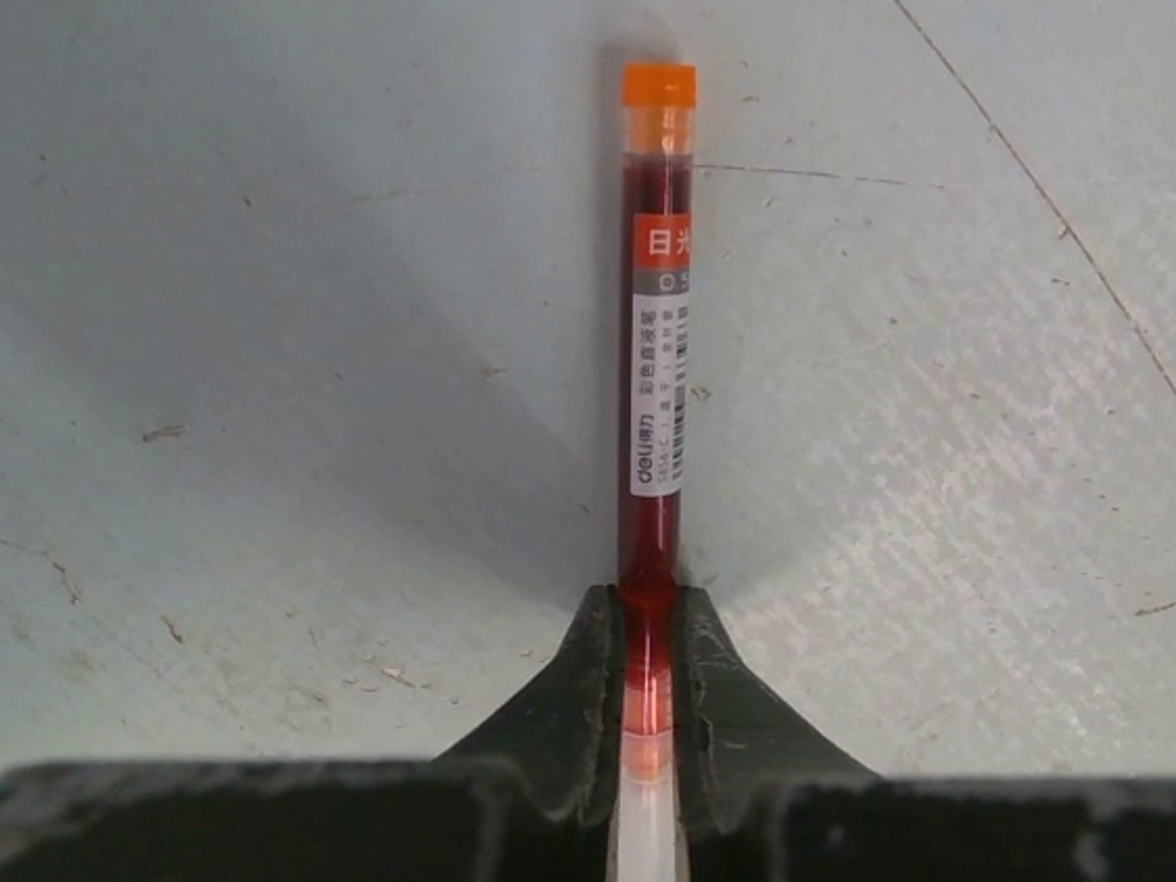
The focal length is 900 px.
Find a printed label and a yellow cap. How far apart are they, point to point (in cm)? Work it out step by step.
Printed label: at (663, 228), depth ≈ 12.0 cm
Yellow cap: at (656, 82), depth ≈ 11.3 cm
Difference across the image ≈ 1.7 cm
Depth difference = 12.0 - 11.3 = 0.7 cm
Total distance = √(difference across the image² + depth difference²) = √(1.7² + 0.7²) = 1.8 cm
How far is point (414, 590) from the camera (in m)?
0.152
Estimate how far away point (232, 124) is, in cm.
12.0
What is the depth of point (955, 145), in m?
0.120
